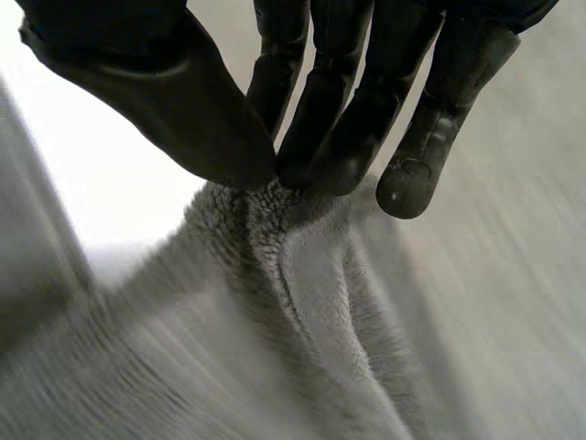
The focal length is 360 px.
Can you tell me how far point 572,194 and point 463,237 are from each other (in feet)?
0.48

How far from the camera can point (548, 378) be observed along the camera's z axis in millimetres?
503

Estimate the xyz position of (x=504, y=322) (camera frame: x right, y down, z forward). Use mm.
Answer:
(311, 153, 519)

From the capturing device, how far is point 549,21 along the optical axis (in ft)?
1.55

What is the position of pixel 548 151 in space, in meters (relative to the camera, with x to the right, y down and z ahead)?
(0.349, -0.088, 0.483)

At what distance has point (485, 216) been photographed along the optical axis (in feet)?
1.70

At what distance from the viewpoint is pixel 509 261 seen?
511mm

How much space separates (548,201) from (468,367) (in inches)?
10.54

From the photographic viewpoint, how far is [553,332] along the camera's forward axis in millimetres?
496

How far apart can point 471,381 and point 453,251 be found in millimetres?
200

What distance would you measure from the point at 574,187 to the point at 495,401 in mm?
326

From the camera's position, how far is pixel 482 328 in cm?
53.1

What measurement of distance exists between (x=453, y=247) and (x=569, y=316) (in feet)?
0.56

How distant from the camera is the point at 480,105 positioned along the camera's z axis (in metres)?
0.51

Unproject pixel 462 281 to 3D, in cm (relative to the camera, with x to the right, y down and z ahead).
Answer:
(25.9, 9.7, 53.8)

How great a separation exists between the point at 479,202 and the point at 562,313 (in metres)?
0.19

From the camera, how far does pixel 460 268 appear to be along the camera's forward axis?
537mm

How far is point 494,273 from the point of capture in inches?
20.45
